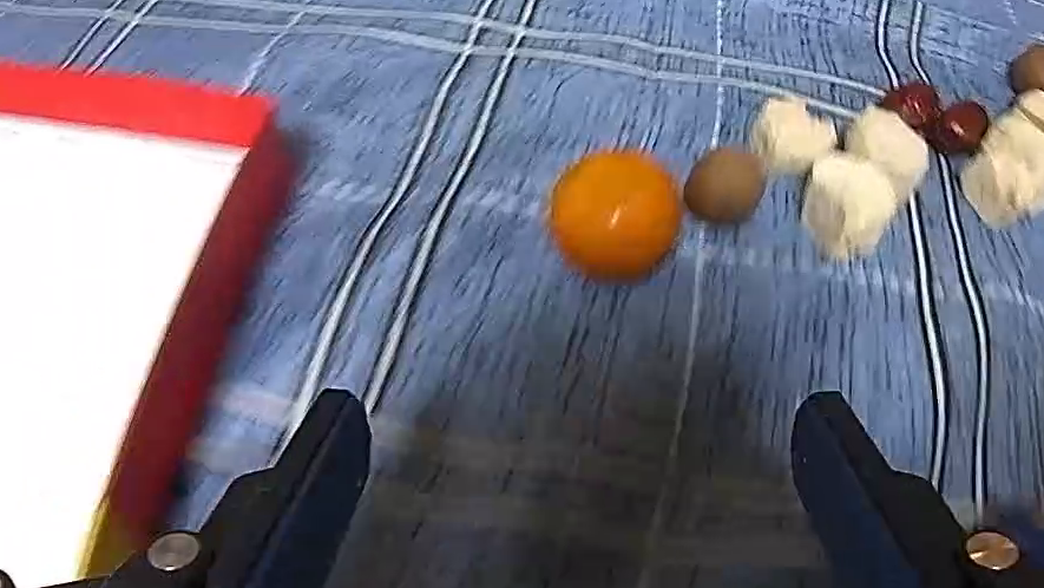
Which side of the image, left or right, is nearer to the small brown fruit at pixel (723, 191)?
Right
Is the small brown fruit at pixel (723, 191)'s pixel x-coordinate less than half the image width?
No
